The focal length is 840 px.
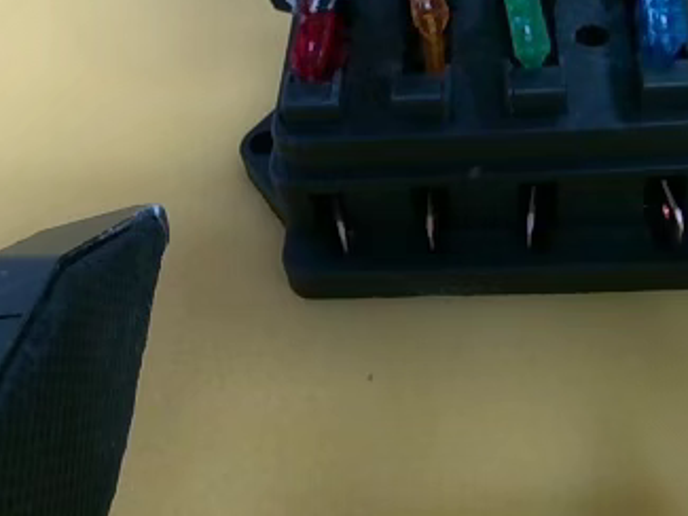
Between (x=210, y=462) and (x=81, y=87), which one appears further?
(x=81, y=87)

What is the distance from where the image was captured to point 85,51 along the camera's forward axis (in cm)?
15.4

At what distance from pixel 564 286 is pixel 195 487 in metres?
0.059

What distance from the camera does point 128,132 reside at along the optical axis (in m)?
0.144

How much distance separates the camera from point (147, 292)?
0.098m

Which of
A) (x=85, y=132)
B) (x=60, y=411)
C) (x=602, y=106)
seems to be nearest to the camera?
(x=60, y=411)

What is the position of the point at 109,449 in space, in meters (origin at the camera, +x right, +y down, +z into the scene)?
(-0.023, 0.019, 0.086)

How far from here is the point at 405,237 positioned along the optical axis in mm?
124

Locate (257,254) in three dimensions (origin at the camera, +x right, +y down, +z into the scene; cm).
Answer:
(-1.4, -0.1, 13.2)

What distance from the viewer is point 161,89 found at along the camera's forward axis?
0.484 ft

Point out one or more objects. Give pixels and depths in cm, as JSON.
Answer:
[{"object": "red fuse", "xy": [312, 45], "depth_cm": 10.9}]

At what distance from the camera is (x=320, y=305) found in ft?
0.418

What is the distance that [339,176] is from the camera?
0.115 meters

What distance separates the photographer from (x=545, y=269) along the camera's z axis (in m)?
0.121

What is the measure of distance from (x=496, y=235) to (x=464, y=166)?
1.5 cm

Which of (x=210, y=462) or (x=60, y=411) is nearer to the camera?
(x=60, y=411)

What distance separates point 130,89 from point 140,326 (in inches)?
2.62
